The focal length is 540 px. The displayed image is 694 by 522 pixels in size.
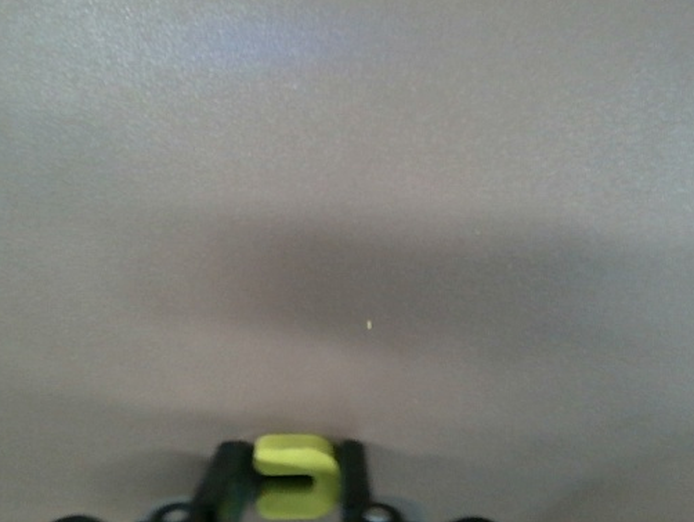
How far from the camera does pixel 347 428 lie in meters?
0.15

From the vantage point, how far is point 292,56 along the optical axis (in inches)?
5.30

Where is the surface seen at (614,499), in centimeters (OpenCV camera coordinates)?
(8.2, 7.3, 16.3)

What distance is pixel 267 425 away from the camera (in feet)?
0.50

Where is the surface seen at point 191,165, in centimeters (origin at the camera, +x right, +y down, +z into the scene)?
(-4.0, -2.5, 13.8)

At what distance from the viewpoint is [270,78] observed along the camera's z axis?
13.5 centimetres

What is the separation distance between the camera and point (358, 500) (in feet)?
0.41

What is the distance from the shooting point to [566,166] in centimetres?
14.4

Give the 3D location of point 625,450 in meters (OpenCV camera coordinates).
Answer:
(0.084, 0.057, 0.161)

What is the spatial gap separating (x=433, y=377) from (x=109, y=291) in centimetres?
9.3

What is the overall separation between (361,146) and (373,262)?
3.1 centimetres

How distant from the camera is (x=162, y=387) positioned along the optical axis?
14.9 centimetres

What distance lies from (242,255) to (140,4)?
2.60 inches

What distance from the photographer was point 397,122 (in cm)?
13.9

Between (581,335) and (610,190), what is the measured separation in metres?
0.04

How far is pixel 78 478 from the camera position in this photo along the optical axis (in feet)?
0.50

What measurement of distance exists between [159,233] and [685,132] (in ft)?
0.46

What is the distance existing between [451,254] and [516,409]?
0.167 ft
